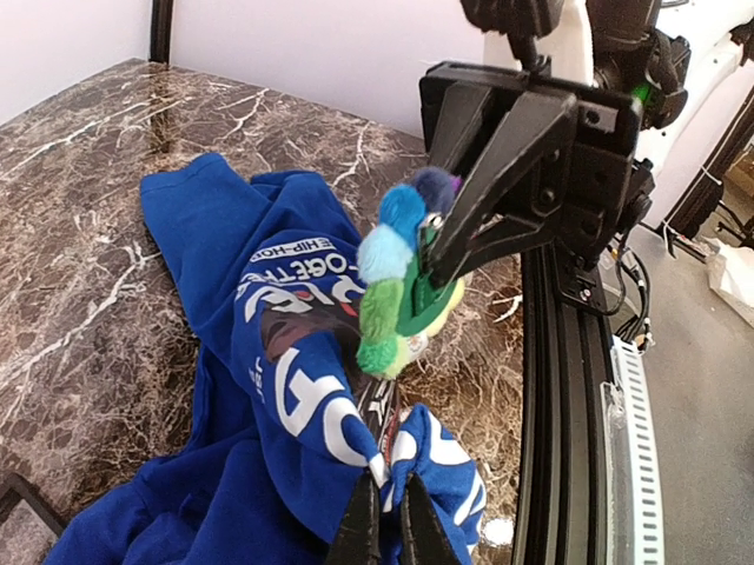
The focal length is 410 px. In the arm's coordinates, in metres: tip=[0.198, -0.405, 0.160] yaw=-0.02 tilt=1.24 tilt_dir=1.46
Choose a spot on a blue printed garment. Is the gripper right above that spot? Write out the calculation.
Blue printed garment: pixel (291, 423)
Spot straight below the gripper: (313, 558)
Error right in the picture ~ -0.023 m
Error up in the picture ~ 0.025 m
Picture right, in the arm's axes = (cos(yaw), sin(yaw)) = (cos(-0.02), sin(-0.02)) = (1.000, -0.020)
Picture up, in the arm's axes = (-sin(yaw), cos(yaw)) = (0.020, 1.000)
Move = error right * picture right + error up * picture up = -0.023 * (1.000, -0.020) + 0.025 * (0.020, 1.000) = (-0.022, 0.025) m
Goal = tip + move = (0.198, -0.405) + (-0.022, 0.025) = (0.176, -0.380) m
Distance to move = sqrt((-0.022)**2 + 0.025**2) = 0.033 m
Lined up (within 0.02 m)? 0.033 >= 0.02, so no
